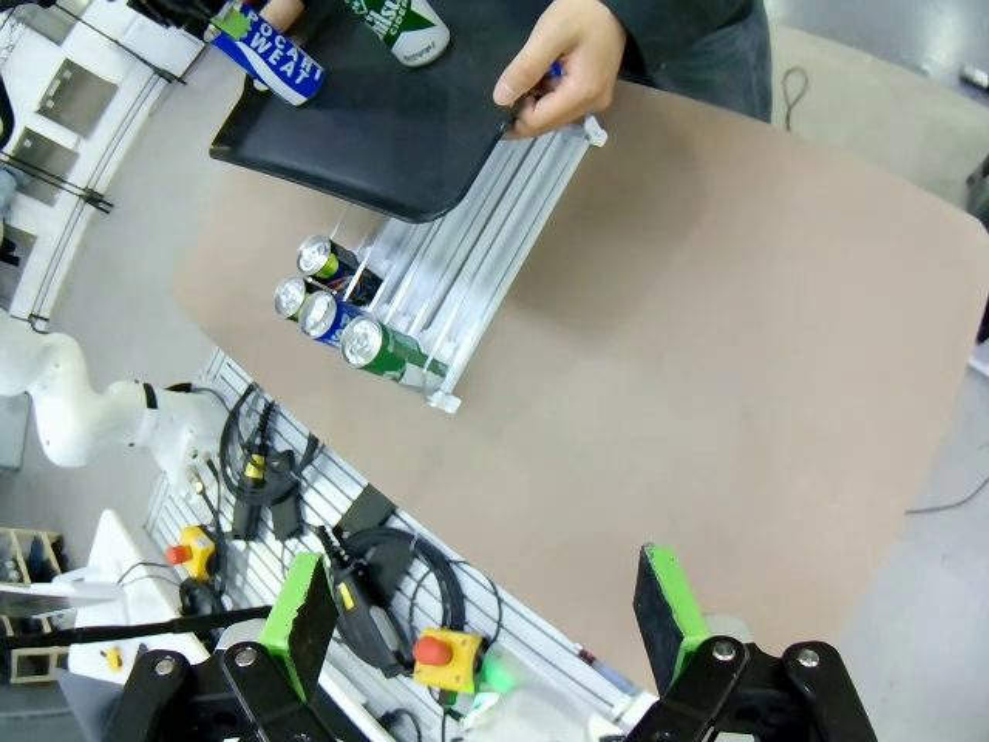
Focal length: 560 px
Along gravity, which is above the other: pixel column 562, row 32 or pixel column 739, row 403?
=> pixel column 562, row 32
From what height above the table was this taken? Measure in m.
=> approximately 0.550 m
